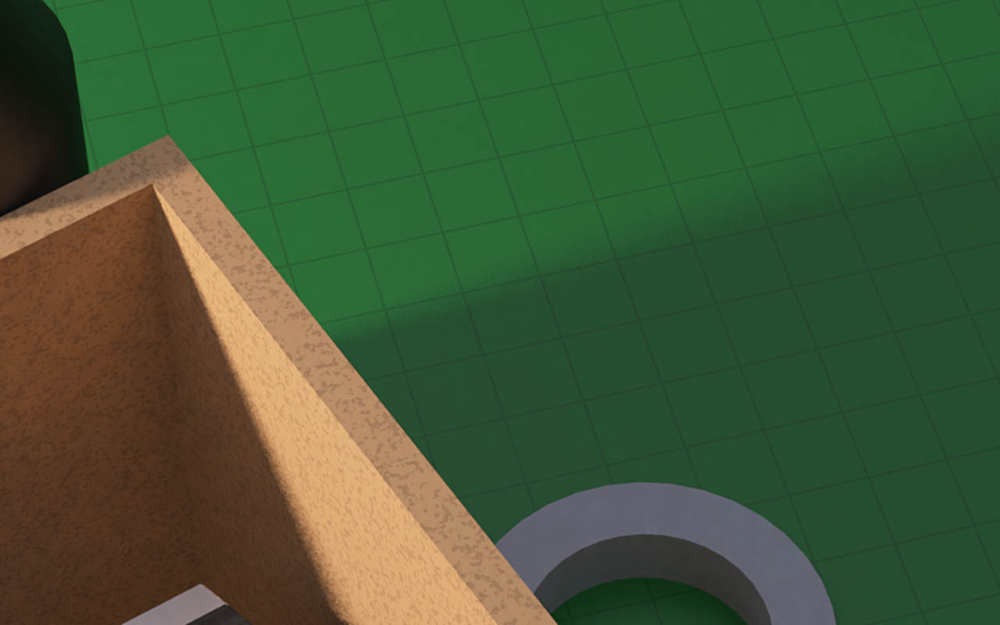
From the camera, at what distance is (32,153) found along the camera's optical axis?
1023 millimetres

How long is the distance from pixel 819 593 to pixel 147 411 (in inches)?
8.68

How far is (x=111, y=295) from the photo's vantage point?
3.471ft

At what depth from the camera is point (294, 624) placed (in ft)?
3.650

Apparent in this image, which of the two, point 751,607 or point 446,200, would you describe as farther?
point 446,200

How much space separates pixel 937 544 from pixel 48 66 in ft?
1.153

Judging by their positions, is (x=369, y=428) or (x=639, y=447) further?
(x=639, y=447)

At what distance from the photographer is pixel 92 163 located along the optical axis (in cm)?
132.3

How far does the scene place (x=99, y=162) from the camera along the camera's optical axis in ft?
4.342

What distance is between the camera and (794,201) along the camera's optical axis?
131.1 centimetres

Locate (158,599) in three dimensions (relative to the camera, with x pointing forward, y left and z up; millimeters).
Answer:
(1178, 103, -86)

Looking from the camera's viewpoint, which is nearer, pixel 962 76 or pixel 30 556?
pixel 30 556

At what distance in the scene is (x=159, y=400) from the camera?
1.106 meters

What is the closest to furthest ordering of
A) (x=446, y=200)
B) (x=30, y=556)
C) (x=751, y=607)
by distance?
(x=30, y=556) → (x=751, y=607) → (x=446, y=200)

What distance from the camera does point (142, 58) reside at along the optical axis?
4.433 feet

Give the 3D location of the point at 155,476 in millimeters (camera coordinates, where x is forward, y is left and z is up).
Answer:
(1131, 100, -47)

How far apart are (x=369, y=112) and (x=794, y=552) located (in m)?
0.240

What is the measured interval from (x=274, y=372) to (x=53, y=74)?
9.9 cm

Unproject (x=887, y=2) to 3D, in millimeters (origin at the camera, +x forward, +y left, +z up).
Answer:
(1365, -135, 108)

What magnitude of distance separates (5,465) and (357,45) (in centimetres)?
31.4

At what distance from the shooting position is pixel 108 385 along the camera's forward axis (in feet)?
3.563

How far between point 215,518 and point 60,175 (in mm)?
138

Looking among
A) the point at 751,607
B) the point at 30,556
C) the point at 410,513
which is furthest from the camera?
the point at 751,607
